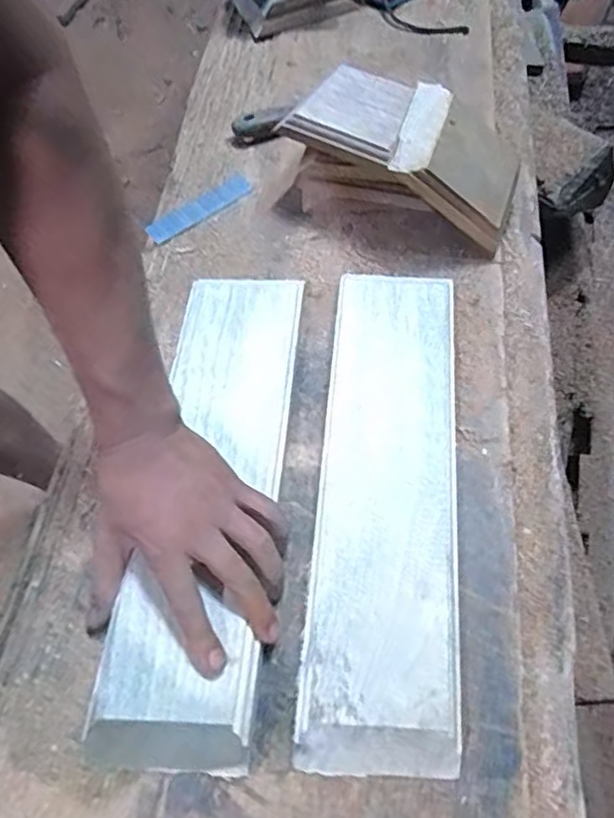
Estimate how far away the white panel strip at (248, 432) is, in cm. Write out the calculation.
Edge pixels: (220, 278), (164, 770)
True size ≈ 39.0 cm
Size in pixels = sqrt((220 - 164)^2 + (770 - 278)^2) = 495 px
Focal length ≈ 630 px
Distance = focal length * true size / size in pixels = 630 * 39.0 / 495 = 49.6 cm
